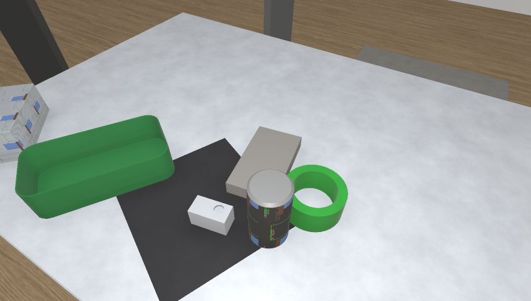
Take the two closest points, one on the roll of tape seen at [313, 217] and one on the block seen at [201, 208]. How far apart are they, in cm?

8.5

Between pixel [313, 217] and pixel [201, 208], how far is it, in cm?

17.7

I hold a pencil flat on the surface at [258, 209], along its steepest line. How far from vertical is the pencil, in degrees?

0

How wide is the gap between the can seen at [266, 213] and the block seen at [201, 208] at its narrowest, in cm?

2.9

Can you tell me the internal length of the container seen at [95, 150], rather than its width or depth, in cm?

23.6

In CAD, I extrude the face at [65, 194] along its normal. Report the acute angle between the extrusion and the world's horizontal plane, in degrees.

0

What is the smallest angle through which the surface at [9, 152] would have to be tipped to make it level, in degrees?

90

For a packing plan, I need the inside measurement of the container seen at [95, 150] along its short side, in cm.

12.3

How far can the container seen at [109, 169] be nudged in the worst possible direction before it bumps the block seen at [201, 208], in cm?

9.7

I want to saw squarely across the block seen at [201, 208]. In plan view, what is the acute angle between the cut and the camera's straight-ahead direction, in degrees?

20

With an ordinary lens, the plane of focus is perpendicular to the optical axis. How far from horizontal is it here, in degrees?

45

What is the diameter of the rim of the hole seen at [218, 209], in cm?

1.7

